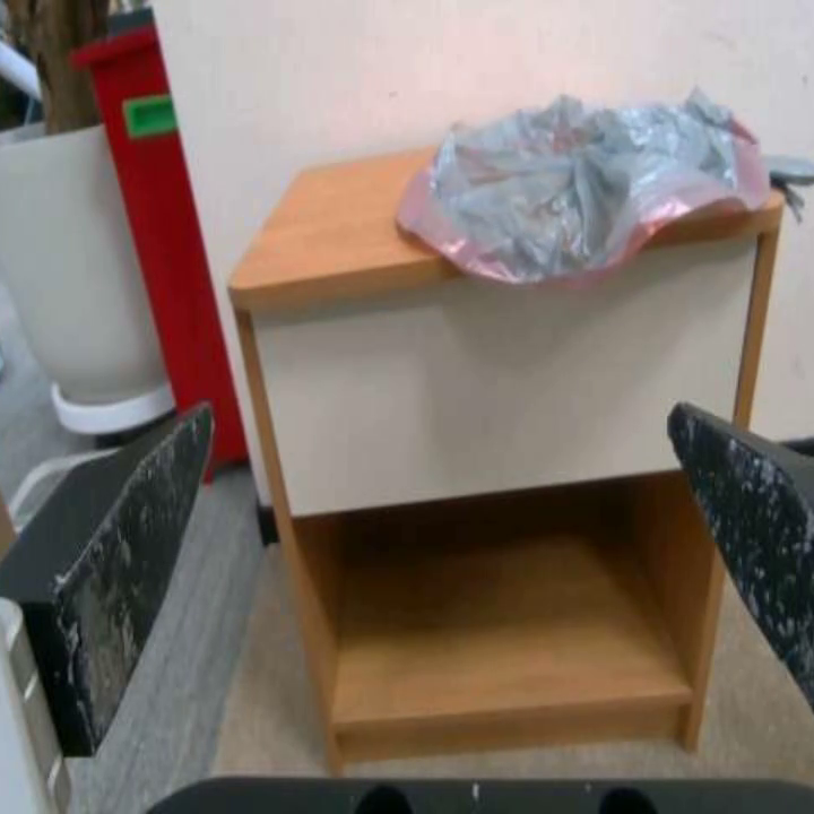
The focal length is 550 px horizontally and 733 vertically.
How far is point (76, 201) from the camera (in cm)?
94.9
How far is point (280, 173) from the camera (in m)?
0.702
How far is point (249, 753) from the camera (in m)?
0.641
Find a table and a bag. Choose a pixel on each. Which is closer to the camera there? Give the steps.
Table: at (344, 226), depth ~ 46.5 cm
Bag: at (582, 182), depth ~ 38.9 cm
Depths: 38.9 < 46.5
Closer: bag
